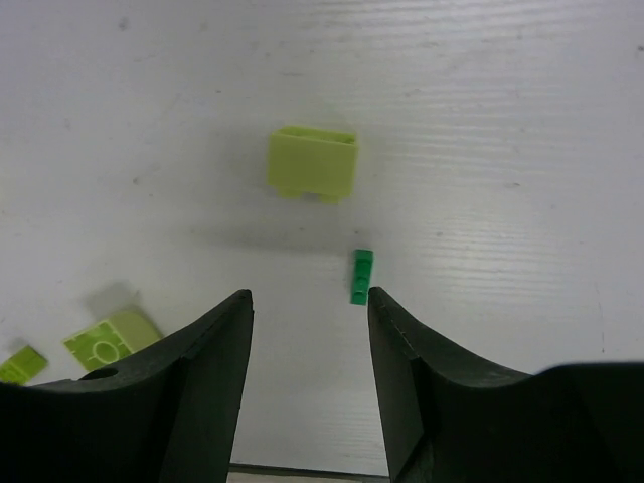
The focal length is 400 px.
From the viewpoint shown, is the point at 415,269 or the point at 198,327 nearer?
the point at 198,327

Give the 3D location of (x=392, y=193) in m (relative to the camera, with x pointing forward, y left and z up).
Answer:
(0.173, -0.030, 0.022)

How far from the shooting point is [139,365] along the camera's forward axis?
79 mm

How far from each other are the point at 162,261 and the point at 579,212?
191mm

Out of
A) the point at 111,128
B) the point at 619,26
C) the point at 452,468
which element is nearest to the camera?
the point at 452,468

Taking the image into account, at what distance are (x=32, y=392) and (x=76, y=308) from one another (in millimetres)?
197

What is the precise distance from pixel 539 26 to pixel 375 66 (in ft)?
0.201

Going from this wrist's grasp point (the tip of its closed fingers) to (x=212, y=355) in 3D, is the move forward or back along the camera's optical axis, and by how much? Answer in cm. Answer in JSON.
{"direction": "back", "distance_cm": 5.5}

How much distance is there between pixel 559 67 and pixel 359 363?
0.158 meters

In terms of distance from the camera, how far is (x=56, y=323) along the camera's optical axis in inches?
8.42

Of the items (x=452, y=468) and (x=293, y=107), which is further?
(x=293, y=107)

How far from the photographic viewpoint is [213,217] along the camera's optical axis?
0.184 meters

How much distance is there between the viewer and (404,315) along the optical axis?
11.1 centimetres

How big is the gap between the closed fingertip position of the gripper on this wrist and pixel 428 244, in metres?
0.064

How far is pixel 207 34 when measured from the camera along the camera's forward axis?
0.509 ft

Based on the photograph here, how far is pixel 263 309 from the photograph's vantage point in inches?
7.86

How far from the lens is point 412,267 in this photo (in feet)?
0.606

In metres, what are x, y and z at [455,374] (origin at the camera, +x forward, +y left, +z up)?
(0.068, -0.022, -0.022)

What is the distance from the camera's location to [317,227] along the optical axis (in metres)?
0.181

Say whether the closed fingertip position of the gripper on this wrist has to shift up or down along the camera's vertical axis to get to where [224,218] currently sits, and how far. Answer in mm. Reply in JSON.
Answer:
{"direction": "up", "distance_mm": 31}

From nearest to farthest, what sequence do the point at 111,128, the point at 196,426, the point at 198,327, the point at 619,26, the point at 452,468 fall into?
1. the point at 452,468
2. the point at 196,426
3. the point at 198,327
4. the point at 619,26
5. the point at 111,128

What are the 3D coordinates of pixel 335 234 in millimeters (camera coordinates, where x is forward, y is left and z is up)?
(182, -5, 4)

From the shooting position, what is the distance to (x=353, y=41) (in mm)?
152

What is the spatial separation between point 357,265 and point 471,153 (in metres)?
0.068

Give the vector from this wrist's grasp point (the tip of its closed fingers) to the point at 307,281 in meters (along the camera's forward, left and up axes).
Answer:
(0.043, 0.003, 0.002)

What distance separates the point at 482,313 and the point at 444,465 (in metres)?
0.139
